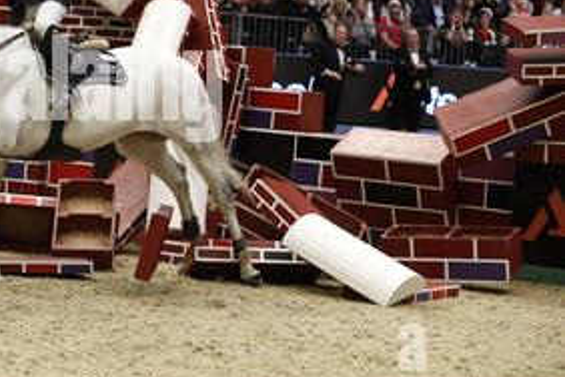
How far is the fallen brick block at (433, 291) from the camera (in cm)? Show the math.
Opposite edges: (404, 301), (460, 293)
Real size ≈ 38.2 cm
Size in the image = √((460 - 404)² + (301 - 293)²) = 57 px
Focal length ≈ 1530 px
Depth = focal length · real size / size in the image = 1530 · 38.2 / 57 = 1025.4 cm
